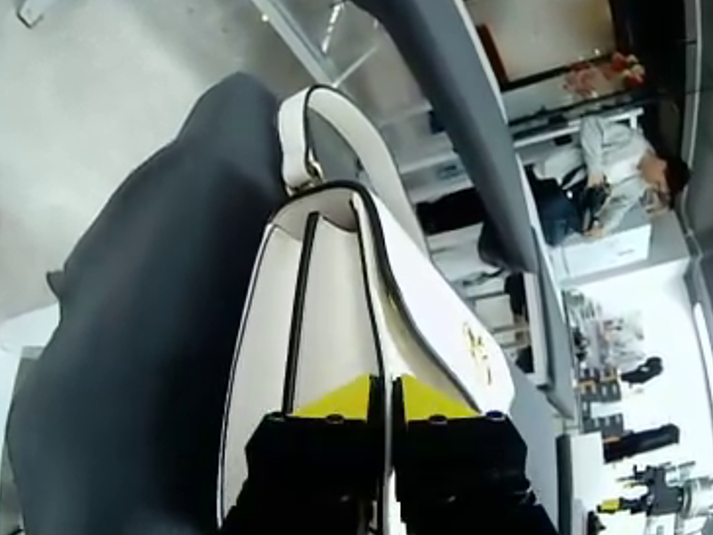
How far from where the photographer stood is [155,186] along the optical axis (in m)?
0.142

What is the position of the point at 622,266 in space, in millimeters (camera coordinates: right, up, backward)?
(3607, -53, -4817)

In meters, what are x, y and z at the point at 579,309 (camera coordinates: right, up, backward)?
(3.209, -0.665, -5.377)

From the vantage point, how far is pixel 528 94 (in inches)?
129.99

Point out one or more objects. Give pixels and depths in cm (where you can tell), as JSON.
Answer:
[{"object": "clasp", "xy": [473, 342]}, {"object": "handbag", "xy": [344, 297]}, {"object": "strap", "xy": [295, 137], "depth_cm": 18.7}]

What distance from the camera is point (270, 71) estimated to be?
149.9 centimetres

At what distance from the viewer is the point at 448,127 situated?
833 mm

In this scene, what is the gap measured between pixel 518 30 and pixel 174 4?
4.559 meters

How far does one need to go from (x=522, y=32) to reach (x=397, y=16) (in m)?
4.774

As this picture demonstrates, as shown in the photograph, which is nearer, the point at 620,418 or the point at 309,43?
the point at 309,43

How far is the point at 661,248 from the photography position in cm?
454.2

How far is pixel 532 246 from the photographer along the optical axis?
4.351 feet

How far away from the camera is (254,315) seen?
13.8cm

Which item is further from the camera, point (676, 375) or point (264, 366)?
point (676, 375)

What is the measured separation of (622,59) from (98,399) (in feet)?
13.896

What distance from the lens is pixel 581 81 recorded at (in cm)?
305.2

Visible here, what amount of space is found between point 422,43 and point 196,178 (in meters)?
0.651

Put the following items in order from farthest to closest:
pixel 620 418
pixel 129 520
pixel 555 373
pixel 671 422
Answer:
pixel 620 418, pixel 671 422, pixel 555 373, pixel 129 520
